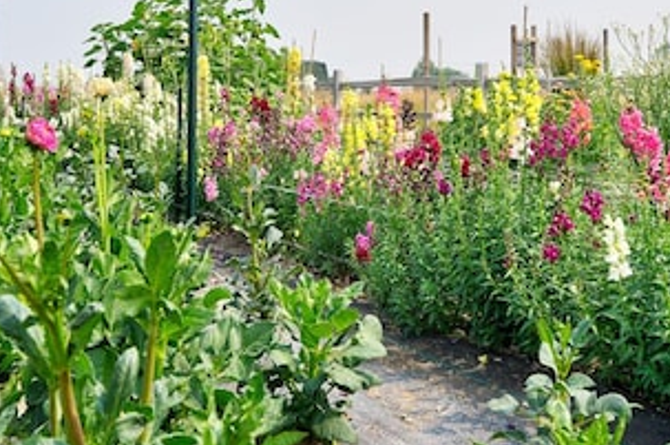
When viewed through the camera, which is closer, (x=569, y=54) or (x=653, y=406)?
(x=653, y=406)

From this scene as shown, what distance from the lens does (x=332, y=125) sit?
662cm

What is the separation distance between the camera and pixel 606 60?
10.5 metres

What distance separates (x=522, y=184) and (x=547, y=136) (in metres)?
0.23

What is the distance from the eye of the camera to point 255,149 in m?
6.14

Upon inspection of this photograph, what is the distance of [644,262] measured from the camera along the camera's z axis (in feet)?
10.0

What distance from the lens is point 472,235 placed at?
12.2 feet

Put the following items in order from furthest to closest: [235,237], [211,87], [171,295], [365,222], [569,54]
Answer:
[569,54], [211,87], [235,237], [365,222], [171,295]

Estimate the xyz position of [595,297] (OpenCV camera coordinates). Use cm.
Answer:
(85, 24, 328)

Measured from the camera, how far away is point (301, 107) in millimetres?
7278

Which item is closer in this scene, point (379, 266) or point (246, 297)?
point (246, 297)

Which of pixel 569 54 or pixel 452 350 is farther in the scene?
pixel 569 54

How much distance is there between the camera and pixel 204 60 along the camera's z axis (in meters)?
7.66

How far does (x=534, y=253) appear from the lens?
3.41 m

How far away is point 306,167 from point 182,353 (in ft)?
12.8

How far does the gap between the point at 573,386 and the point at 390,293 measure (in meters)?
2.12

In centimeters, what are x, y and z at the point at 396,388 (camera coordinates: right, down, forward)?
(20, 54, 331)

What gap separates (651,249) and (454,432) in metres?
0.82

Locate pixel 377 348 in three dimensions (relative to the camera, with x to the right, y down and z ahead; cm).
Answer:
(11, 33, 265)

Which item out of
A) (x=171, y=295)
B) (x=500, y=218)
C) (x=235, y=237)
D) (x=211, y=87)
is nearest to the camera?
(x=171, y=295)

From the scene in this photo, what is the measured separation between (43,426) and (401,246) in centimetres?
246

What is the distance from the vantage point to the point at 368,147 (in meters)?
5.49

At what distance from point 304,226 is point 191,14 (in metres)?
1.43
